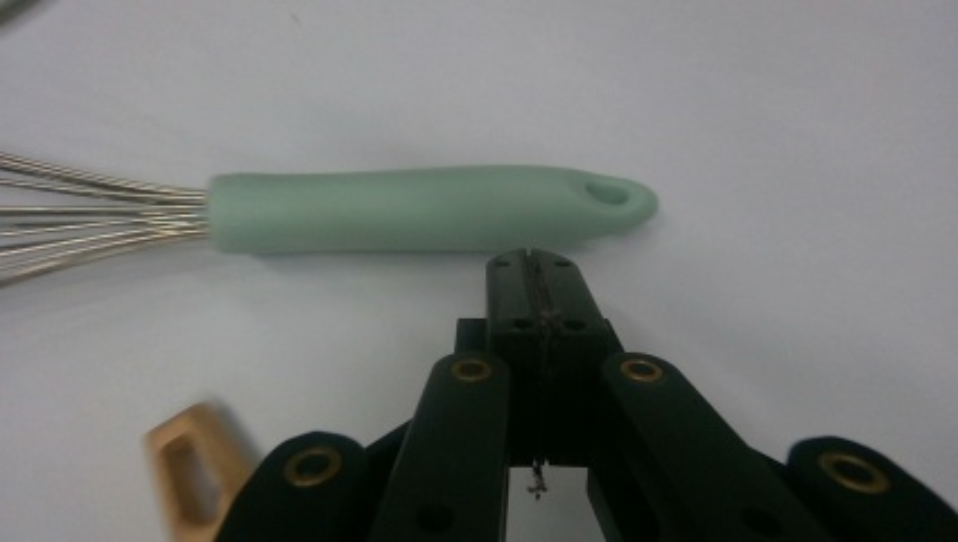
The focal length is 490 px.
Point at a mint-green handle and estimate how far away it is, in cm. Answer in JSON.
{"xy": [484, 208], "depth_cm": 14.1}
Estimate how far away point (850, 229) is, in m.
0.17
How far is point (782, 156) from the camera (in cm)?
17.9
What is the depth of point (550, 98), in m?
0.18
